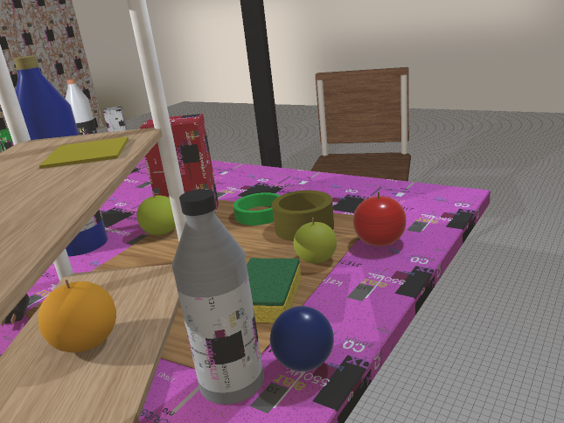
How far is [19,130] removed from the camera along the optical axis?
0.682 metres

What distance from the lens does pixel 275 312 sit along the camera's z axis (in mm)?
608

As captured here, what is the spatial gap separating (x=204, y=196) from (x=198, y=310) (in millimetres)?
103

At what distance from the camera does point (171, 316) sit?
0.640 m

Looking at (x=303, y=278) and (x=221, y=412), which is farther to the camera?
(x=303, y=278)

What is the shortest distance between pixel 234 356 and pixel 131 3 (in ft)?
1.397

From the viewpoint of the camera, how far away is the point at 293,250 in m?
0.787

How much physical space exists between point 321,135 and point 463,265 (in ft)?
2.944

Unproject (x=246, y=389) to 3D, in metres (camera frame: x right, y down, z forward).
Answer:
(-0.035, 0.174, 0.501)

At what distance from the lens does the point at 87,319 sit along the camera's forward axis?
557mm

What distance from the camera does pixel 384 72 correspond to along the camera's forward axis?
7.559ft

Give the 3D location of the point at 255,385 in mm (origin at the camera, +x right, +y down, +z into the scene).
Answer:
(-26, 174, 510)

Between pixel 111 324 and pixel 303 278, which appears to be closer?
pixel 111 324

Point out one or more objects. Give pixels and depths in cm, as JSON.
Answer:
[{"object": "tile", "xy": [85, 152], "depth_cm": 58.8}, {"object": "sponge", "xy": [273, 286], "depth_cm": 63.6}, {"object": "ball", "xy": [302, 338], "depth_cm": 50.1}]

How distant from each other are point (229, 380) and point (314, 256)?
0.263 m

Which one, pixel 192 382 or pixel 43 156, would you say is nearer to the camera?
pixel 192 382

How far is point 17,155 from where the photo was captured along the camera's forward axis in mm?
626

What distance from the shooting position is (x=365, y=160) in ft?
7.845
